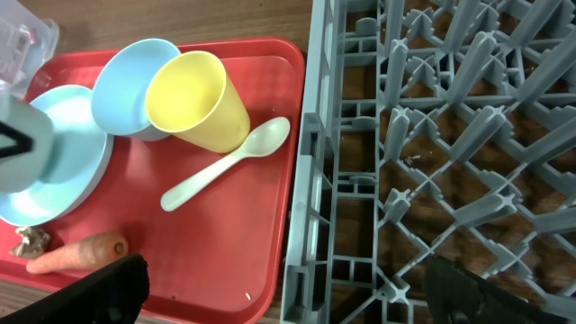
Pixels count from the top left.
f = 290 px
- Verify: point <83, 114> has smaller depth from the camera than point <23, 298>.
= nope
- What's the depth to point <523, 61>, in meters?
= 0.255
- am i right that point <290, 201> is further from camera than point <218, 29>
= nope
